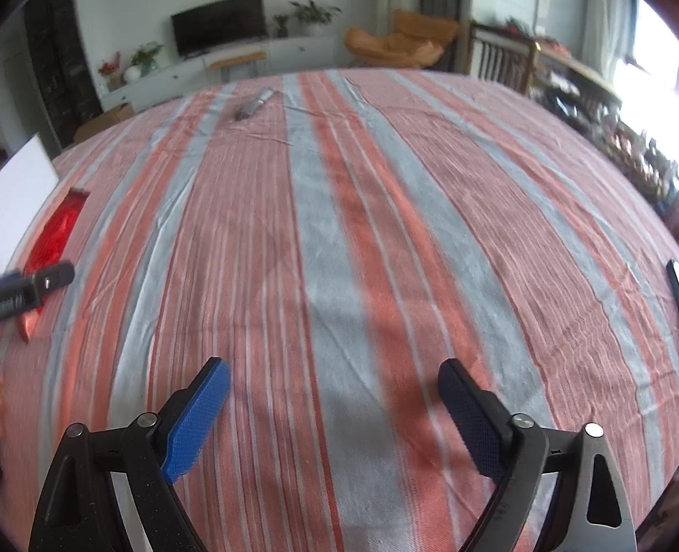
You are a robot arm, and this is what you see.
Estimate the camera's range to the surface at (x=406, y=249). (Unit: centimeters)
15.3
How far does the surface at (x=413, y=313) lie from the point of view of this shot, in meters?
0.129
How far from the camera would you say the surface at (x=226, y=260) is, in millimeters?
152
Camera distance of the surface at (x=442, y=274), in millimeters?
143
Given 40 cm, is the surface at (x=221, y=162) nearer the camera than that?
Yep
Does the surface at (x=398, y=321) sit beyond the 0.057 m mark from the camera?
Yep
